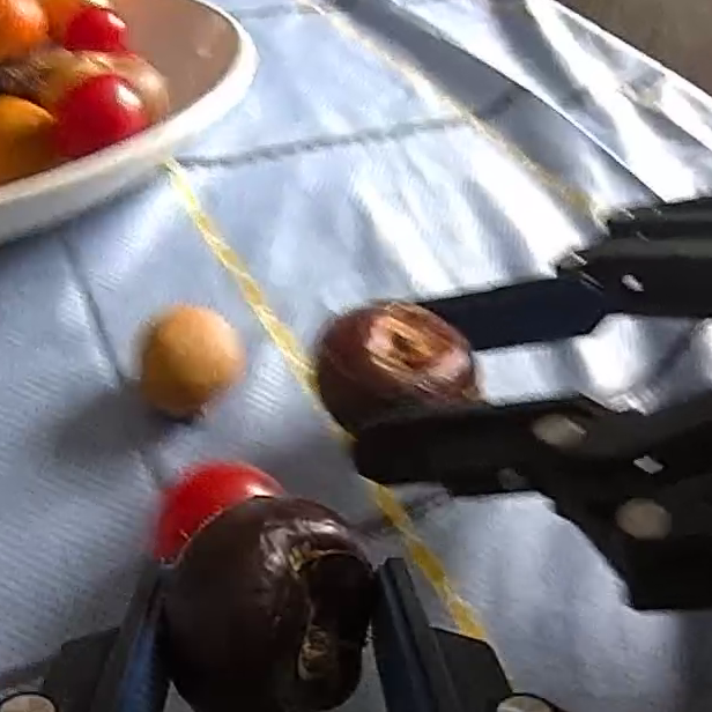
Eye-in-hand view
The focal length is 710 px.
Using top-left origin pixel coordinates, which of the red tomato near 99,110 or the tan round fruit near 190,350 has the maximum vertical coordinate? The tan round fruit.
To centre the white bowl near 197,43 in a zoomed-in view, which direction should the view window pan, right or left? Left.
Going from the bottom of the image toward the top, which do you get to later: the red tomato near 99,110 or the tan round fruit near 190,350? The red tomato.
If one arm comes in from the left edge of the photo and another from the right, which arm is nearer to the white bowl near 197,43, right or left? Left.
